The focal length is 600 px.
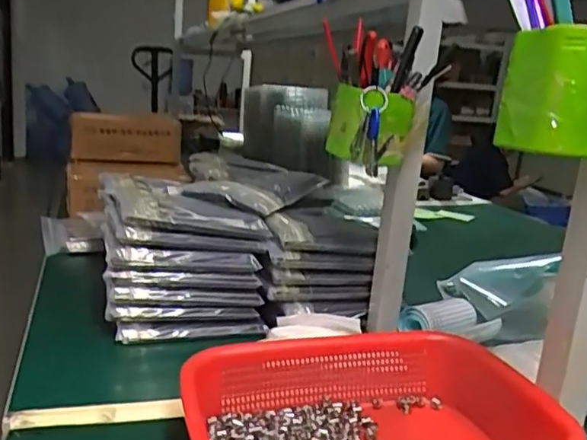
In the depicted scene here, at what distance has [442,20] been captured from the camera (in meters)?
0.694

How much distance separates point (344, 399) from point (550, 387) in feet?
0.610

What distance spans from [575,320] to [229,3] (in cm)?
202.4

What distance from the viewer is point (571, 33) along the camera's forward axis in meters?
0.392

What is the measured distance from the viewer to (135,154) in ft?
5.190

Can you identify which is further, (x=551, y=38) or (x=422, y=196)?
(x=422, y=196)

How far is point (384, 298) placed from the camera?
31.47 inches

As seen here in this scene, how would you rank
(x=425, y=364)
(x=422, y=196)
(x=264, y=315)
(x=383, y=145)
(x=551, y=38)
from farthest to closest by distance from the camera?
(x=422, y=196)
(x=264, y=315)
(x=383, y=145)
(x=425, y=364)
(x=551, y=38)

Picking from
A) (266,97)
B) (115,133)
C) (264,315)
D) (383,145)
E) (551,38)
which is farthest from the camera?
(266,97)

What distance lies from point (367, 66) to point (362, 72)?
1.2cm

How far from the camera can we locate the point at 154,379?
74.4cm

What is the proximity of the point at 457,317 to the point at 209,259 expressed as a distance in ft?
1.095

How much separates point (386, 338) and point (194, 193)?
0.382 meters

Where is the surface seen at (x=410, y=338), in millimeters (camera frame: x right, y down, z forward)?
(116, 118, 598)

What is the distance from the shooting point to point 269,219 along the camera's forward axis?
0.798 metres

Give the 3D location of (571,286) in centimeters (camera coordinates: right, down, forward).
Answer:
(21.6, 5.2, 47.8)

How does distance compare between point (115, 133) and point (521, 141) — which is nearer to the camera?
point (521, 141)

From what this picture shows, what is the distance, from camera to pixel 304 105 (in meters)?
2.199

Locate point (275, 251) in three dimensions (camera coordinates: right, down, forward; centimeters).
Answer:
(-2.3, 4.0, 74.8)

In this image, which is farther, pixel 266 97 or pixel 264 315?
pixel 266 97

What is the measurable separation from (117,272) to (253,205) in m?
0.203

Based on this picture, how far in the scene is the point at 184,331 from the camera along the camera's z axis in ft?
2.414

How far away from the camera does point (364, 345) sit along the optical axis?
0.586 meters
